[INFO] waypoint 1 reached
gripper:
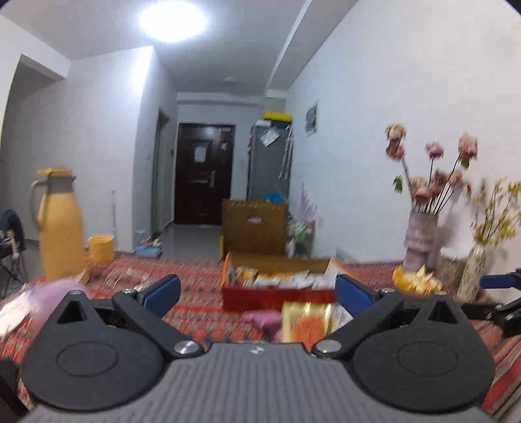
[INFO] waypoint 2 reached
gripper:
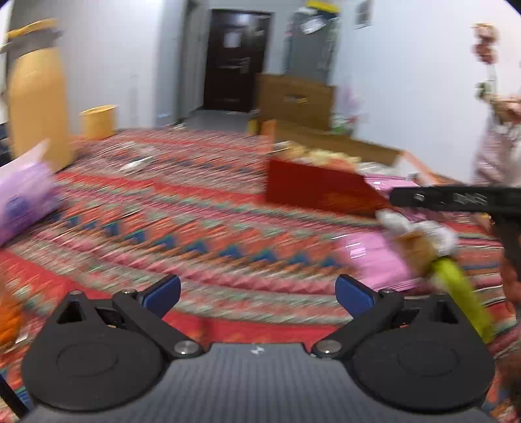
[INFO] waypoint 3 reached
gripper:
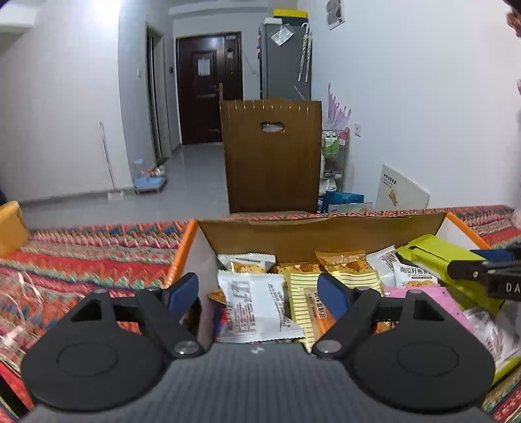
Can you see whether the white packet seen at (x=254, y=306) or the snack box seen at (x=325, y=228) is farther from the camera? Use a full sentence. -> Between the snack box seen at (x=325, y=228) and the white packet seen at (x=254, y=306), the one that lies farther from the camera is the snack box.
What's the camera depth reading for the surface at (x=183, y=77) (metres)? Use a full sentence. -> The surface at (x=183, y=77) appears at a camera distance of 3.69 metres.
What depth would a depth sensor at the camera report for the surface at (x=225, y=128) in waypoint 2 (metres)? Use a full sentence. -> The camera depth at the surface at (x=225, y=128) in waypoint 2 is 3.32 metres.
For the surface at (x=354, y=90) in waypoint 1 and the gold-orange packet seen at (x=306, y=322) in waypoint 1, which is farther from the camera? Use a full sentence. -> For the surface at (x=354, y=90) in waypoint 1 versus the gold-orange packet seen at (x=306, y=322) in waypoint 1, the deeper object is the surface at (x=354, y=90) in waypoint 1.
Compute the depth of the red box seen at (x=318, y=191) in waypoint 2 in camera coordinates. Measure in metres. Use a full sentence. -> The camera sees the red box seen at (x=318, y=191) in waypoint 2 at a depth of 0.32 metres.
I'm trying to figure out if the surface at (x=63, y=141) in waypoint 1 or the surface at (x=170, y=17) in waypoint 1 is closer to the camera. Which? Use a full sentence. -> When the surface at (x=63, y=141) in waypoint 1 and the surface at (x=170, y=17) in waypoint 1 are compared by distance to the camera, the closer is the surface at (x=170, y=17) in waypoint 1.
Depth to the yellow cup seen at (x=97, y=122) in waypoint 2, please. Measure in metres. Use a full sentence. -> The depth of the yellow cup seen at (x=97, y=122) in waypoint 2 is 0.48 metres.
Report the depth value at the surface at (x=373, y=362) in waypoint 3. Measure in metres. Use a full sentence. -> Measured from the camera, the surface at (x=373, y=362) in waypoint 3 is 0.05 metres away.
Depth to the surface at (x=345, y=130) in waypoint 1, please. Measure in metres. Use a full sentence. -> The distance between the lens and the surface at (x=345, y=130) in waypoint 1 is 1.69 metres.
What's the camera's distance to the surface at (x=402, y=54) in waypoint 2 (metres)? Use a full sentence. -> The surface at (x=402, y=54) in waypoint 2 lies at roughly 1.10 metres from the camera.
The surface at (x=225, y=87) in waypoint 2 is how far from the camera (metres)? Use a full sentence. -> Looking through the camera, the surface at (x=225, y=87) in waypoint 2 is about 4.12 metres away.
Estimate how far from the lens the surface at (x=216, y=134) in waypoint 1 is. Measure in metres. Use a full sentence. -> Judging by eye, the surface at (x=216, y=134) in waypoint 1 is 4.72 metres from the camera.
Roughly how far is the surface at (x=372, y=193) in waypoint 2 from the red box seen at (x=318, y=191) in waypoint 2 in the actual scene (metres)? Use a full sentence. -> Going straight from the surface at (x=372, y=193) in waypoint 2 to the red box seen at (x=318, y=191) in waypoint 2 covers 0.08 metres.
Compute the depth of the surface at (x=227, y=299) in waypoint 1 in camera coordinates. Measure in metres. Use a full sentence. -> The camera is separated from the surface at (x=227, y=299) in waypoint 1 by 0.50 metres.
